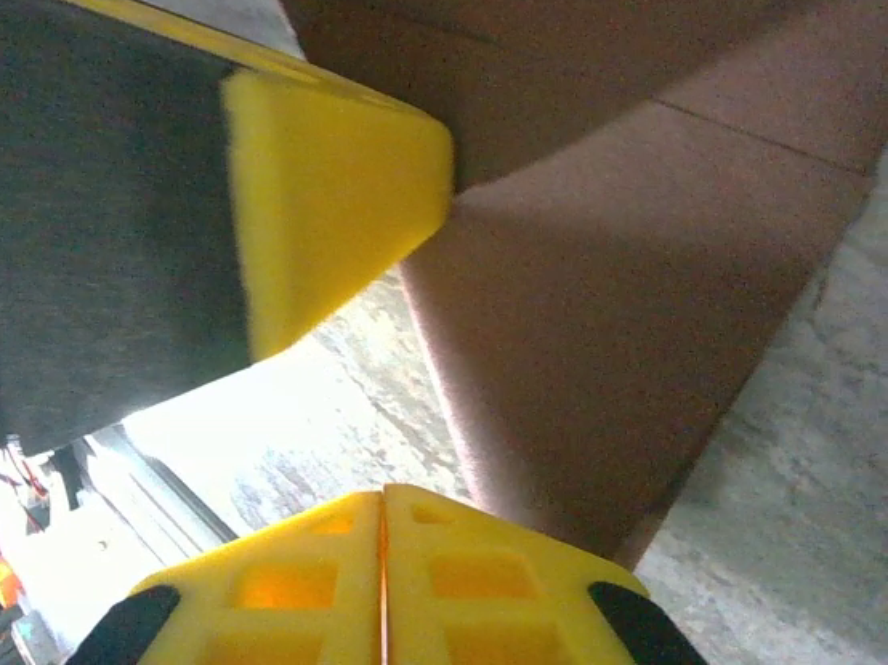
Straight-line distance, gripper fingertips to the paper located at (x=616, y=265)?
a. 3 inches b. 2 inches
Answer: b. 2 inches
